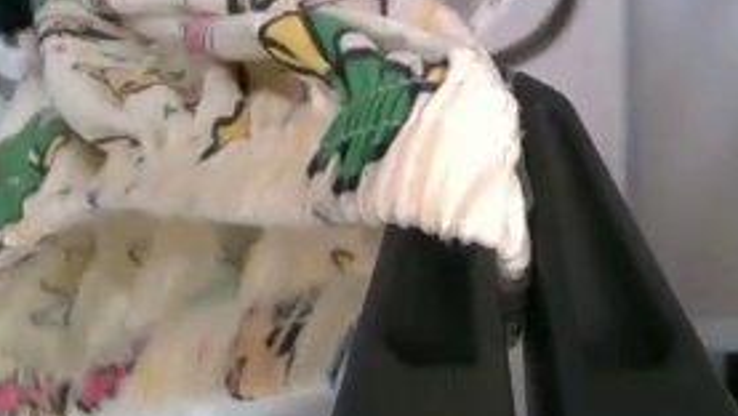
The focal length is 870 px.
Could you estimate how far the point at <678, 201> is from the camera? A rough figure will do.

118 cm

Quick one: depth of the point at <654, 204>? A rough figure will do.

121 cm

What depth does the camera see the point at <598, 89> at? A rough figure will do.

124 cm

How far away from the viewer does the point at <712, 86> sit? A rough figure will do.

116 cm

